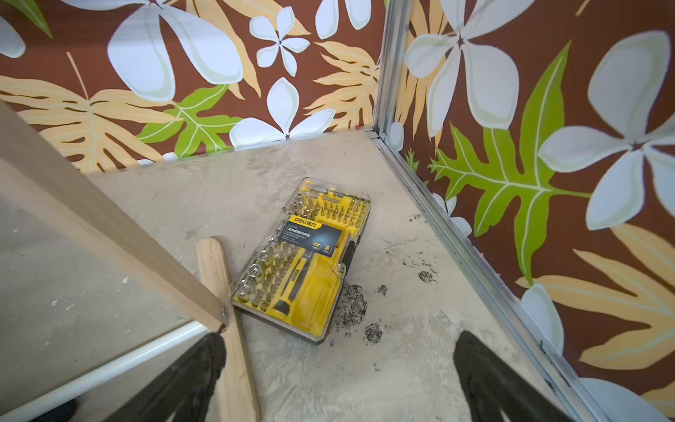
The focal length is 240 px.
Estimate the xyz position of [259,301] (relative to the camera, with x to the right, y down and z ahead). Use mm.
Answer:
(-80, 90, 249)

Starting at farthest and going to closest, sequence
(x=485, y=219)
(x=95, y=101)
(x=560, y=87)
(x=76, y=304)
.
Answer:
(x=95, y=101)
(x=485, y=219)
(x=76, y=304)
(x=560, y=87)

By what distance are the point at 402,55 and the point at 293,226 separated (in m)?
0.385

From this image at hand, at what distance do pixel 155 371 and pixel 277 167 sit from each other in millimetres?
309

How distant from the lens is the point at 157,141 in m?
0.451

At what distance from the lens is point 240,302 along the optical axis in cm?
25.1

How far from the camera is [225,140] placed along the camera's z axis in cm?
49.1

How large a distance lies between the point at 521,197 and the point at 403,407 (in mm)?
259

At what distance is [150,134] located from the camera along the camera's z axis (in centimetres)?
43.9

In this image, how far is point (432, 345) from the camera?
0.250m

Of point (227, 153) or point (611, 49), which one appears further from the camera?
point (227, 153)

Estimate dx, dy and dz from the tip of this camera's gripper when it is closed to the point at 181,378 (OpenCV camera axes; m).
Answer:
(-0.048, -0.003, -0.023)

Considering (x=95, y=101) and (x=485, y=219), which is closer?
(x=485, y=219)

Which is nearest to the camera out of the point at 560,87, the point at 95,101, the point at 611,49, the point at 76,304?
the point at 611,49

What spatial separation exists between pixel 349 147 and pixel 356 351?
34.4 centimetres

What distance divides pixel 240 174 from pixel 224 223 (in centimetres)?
10.7

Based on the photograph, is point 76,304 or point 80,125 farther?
point 80,125

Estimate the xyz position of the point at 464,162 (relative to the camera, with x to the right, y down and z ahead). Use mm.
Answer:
(201, -70, 370)

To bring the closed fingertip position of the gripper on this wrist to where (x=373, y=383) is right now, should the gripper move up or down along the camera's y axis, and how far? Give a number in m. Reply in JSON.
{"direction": "down", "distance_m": 0.105}

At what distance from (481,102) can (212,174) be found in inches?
17.12

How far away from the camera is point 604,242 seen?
0.727ft

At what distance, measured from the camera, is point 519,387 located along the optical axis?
0.066 metres

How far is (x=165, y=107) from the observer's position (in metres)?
0.418

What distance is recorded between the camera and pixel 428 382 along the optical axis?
23.0cm

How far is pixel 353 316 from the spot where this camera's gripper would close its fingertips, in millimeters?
185

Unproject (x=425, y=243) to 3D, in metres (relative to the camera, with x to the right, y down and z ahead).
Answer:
(0.126, 0.043, 0.332)

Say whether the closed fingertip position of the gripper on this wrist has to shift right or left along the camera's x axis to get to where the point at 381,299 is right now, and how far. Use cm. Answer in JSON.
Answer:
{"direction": "right", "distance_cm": 5.4}
